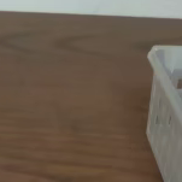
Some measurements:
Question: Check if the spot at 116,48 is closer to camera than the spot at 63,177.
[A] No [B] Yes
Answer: A

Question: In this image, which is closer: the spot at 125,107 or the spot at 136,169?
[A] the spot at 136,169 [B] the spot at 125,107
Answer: A

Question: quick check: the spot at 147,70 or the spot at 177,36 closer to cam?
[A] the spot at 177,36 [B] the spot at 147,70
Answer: B

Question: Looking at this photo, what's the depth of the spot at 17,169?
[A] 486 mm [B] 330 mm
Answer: B

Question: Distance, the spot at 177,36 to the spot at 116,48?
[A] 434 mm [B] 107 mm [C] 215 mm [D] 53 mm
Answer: B

